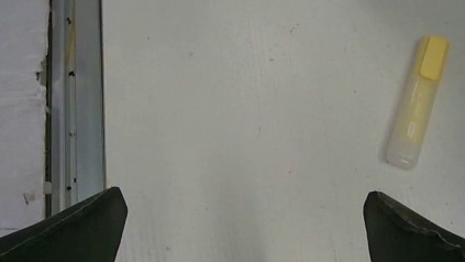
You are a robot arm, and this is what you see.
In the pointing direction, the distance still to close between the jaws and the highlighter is 15 centimetres.
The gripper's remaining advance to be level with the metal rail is 21 centimetres.
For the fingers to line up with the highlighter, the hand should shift 12 centimetres right.
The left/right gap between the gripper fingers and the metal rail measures 15 centimetres left.
